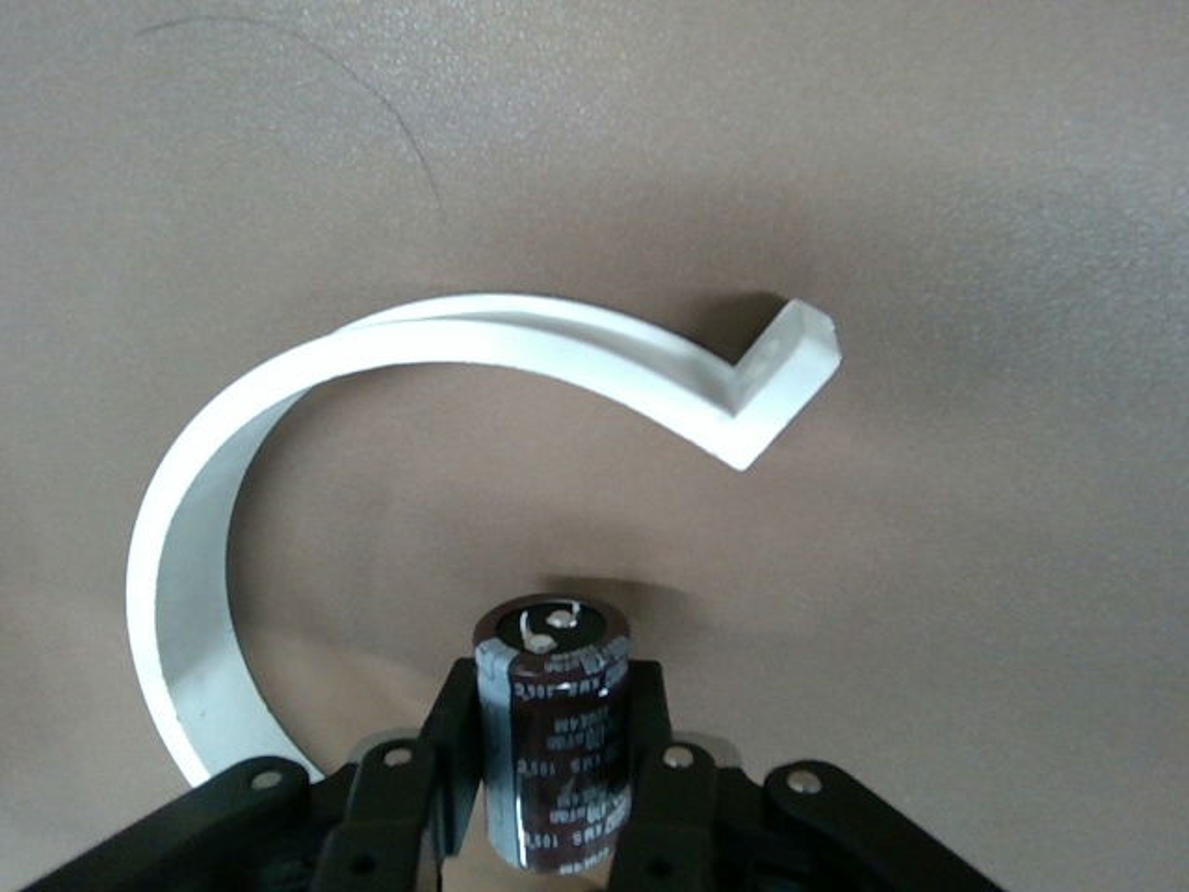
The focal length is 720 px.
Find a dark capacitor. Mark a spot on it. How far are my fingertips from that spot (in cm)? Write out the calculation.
Where the fingertips would meet: at (555, 726), depth ≈ 16.4 cm
Dark capacitor: at (556, 705), depth ≈ 12.5 cm
Forward = object depth − fingertip depth = 12.5 − 16.4 = -3.9 cm
Right of the fingertips ≈ 0.3 cm
Down from the fingertips ≈ -1.9 cm
Total distance = √(forward² + right² + down²) = √((-3.9)² + 0.3² + (-1.9)²) = 4.3 cm
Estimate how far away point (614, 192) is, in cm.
13.2
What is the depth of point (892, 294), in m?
0.13
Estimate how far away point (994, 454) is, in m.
0.14
